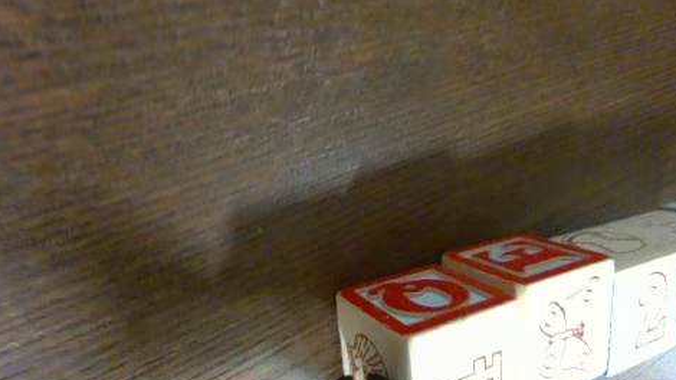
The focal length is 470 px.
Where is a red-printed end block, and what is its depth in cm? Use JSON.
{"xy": [426, 297], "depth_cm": 10.1}
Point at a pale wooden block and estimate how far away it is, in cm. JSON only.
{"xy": [557, 275], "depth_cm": 10.1}
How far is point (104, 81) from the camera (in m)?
0.075
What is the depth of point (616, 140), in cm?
15.3
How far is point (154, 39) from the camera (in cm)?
7.7
